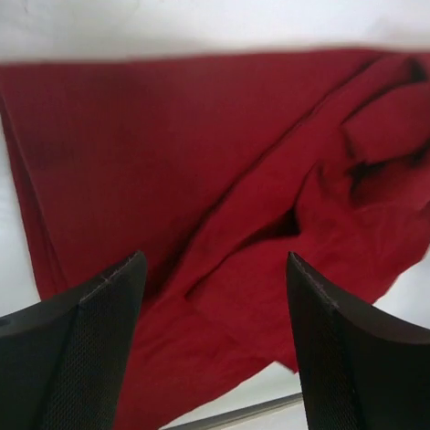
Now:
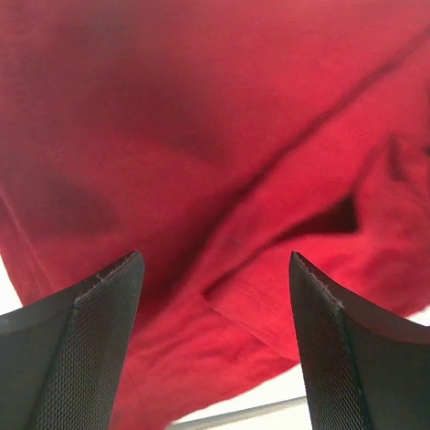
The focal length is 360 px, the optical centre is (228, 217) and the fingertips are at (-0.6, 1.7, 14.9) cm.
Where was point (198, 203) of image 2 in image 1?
[179, 219]
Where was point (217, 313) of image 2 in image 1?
[197, 314]
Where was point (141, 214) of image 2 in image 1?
[135, 227]
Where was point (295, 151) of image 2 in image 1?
[249, 175]
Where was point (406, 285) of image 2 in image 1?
[349, 284]
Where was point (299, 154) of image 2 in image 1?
[252, 178]
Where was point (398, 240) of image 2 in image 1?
[334, 244]
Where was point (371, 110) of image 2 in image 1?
[301, 145]
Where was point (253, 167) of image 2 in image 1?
[218, 189]
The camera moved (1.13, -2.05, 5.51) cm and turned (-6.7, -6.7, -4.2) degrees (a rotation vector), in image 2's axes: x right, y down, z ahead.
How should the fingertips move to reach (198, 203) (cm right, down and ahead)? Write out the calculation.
In image 1: (179, 219)
Lens distortion: small
Without the rotation = (179, 219) rotated by (6.7, 6.7, 4.2) degrees = (223, 175)
Shift in y = 175 - 203 = -28 px
Pixels from centre = 175 - 217 = -42 px
Depth = (focal length * move down - pixels from centre * move ahead) / shift = (360 * (-2.05) - (-42) * 5.51) / (-28) = (-738 - (-231.42)) / (-28) = -506.58 / (-28) = 18.1 cm
Right of the camera = (x - centre x) * depth / focal length = (198 - 228) * 18.1 / 360 = -1.5 cm
Down from the camera = (y - centre y) * depth / focal length = (203 - 217) * 18.1 / 360 = -0.7 cm
From the fingertips = (right, down, depth) - fingertips = (-1.5, -0.7, 18.1) - (-0.6, 1.7, 14.9) = (-0.9, -2.4, 3.2) cm
If I closed now, would that point be between the fingertips? no
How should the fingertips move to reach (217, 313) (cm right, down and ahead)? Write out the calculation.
In image 1: (197, 314)
Lens distortion: small
Without the rotation = (197, 314) rotated by (6.7, 6.7, 4.2) degrees = (234, 269)
Shift in y = 269 - 313 = -44 px
Pixels from centre = 269 - 217 = 52 px
Depth = (focal length * move down - pixels from centre * move ahead) / shift = (360 * (-2.05) - 52 * 5.51) / (-44) = (-738 - 286.52) / (-44) = -1024.52 / (-44) = 23.3 cm
Right of the camera = (x - centre x) * depth / focal length = (217 - 228) * 23.3 / 360 = -0.7 cm
Down from the camera = (y - centre y) * depth / focal length = (313 - 217) * 23.3 / 360 = 6.2 cm
From the fingertips = (right, down, depth) - fingertips = (-0.7, 6.2, 23.3) - (-0.6, 1.7, 14.9) = (-0.1, 4.5, 8.4) cm
If I closed now, would that point be between the fingertips? no
